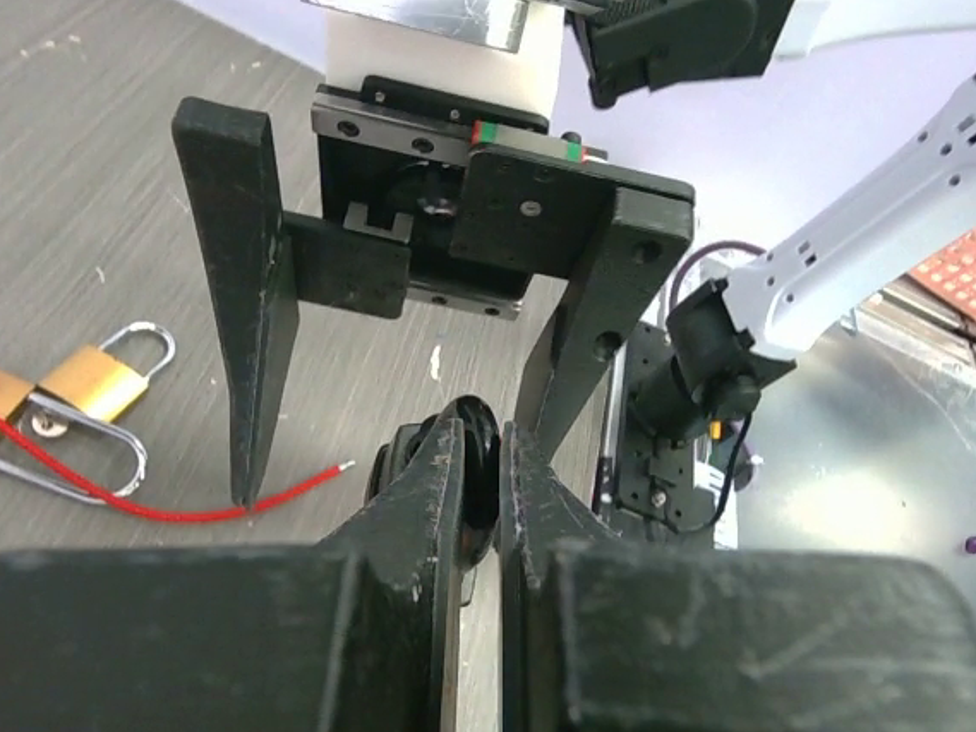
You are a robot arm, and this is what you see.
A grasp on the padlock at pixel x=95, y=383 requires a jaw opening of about 0.044 m.
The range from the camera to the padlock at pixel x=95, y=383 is 0.408 m.
